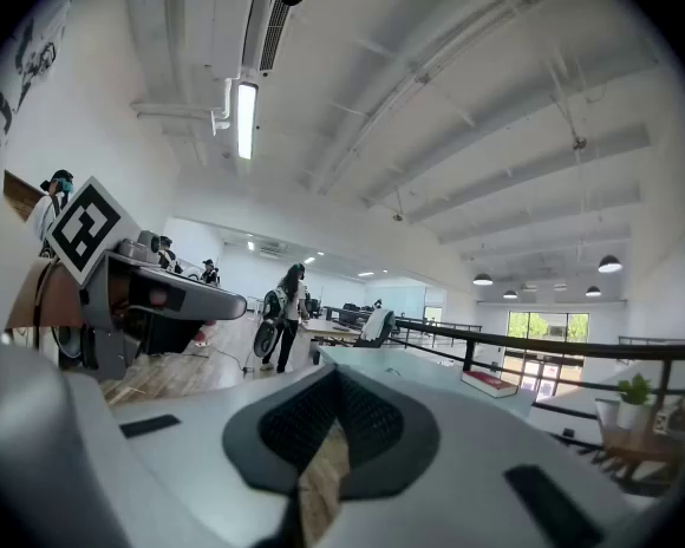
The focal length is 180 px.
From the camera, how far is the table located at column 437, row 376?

~92 centimetres

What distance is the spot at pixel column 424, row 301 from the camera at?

~572 centimetres

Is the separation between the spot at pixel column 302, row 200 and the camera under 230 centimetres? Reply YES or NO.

NO

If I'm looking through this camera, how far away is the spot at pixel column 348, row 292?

~607 centimetres

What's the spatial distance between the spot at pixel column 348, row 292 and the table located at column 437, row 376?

~516 centimetres

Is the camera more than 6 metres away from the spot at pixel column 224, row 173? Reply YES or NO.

NO

